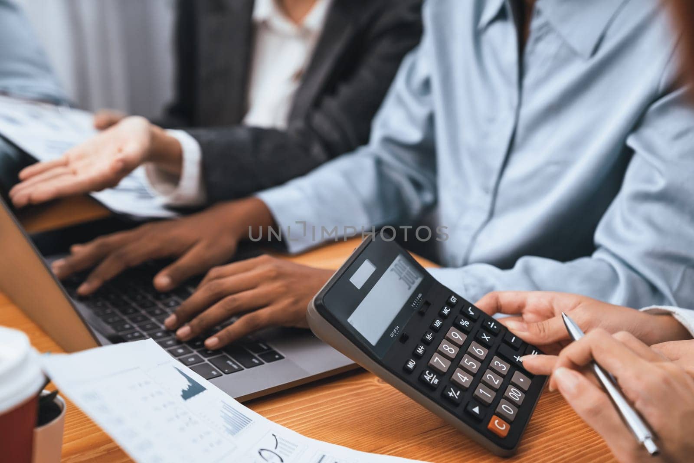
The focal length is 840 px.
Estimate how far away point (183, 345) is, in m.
0.68
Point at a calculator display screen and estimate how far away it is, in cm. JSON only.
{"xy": [385, 300], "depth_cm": 61.1}
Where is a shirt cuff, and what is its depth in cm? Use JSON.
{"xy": [187, 179], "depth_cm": 93.2}
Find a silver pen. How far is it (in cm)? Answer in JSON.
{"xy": [617, 395], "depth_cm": 53.0}
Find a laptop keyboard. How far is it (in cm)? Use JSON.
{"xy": [150, 317], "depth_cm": 73.1}
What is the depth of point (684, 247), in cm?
72.8
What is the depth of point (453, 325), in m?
0.63
